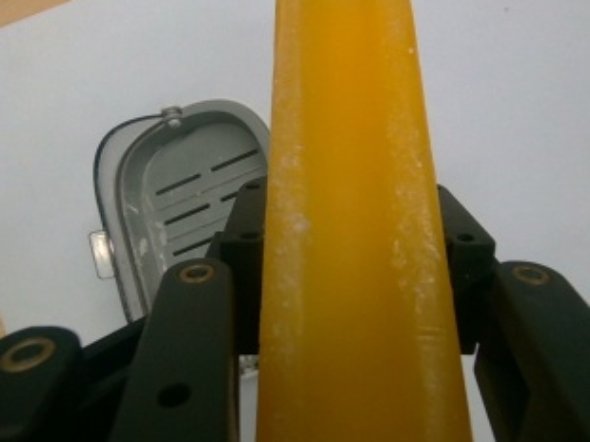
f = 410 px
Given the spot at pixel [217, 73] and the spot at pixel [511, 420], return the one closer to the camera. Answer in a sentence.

Between the spot at pixel [217, 73] and the spot at pixel [511, 420], the lens is nearest to the spot at pixel [511, 420].

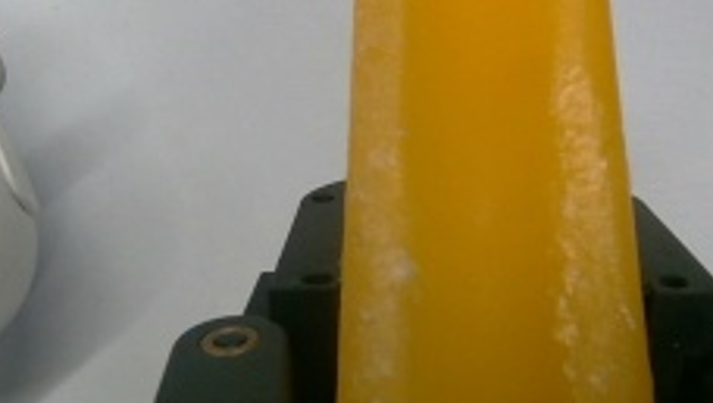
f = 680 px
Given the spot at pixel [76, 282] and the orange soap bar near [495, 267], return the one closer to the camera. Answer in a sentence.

Between the spot at pixel [76, 282] and the orange soap bar near [495, 267], the lens is nearest to the orange soap bar near [495, 267].

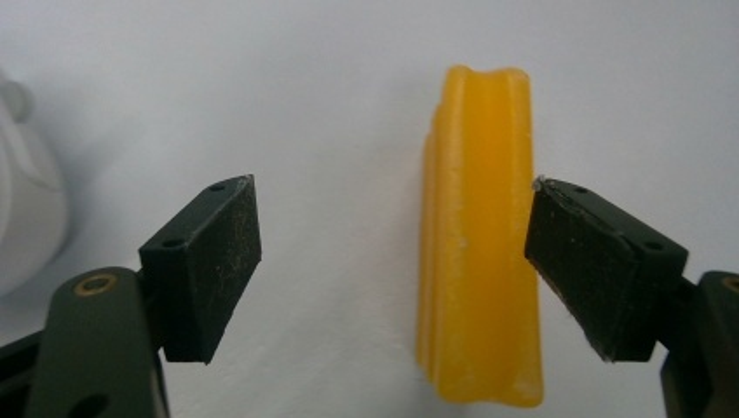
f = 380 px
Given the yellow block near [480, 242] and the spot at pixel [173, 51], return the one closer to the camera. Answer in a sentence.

Between the yellow block near [480, 242] and the spot at pixel [173, 51], the lens is nearest to the yellow block near [480, 242].

